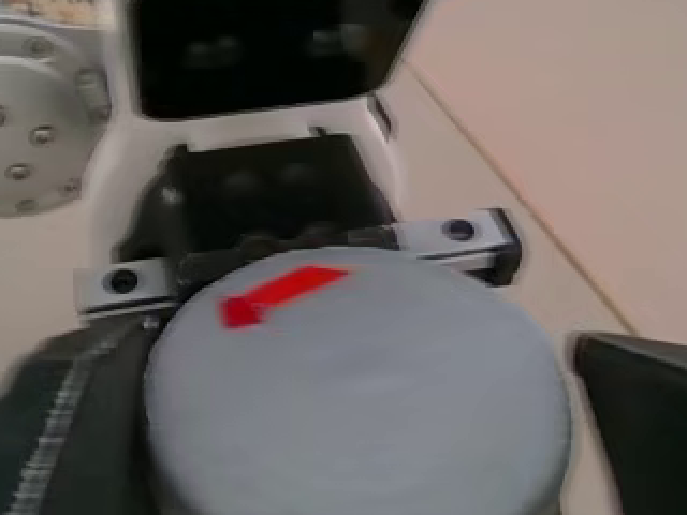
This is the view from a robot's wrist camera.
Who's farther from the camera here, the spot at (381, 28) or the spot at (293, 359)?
Looks like the spot at (381, 28).
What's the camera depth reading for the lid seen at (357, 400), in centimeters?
Roughly 9.3 cm.
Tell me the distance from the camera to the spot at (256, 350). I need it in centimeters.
Somewhere near 9.8 cm.
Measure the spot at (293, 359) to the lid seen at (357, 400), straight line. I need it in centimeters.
Best guess: 0.9 cm.
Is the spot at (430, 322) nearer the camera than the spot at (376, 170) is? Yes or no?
yes
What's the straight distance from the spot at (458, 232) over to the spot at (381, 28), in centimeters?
5.1 cm or so.
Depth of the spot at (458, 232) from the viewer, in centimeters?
About 16.2 cm from the camera.
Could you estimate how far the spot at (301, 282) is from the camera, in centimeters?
About 10.7 cm from the camera.
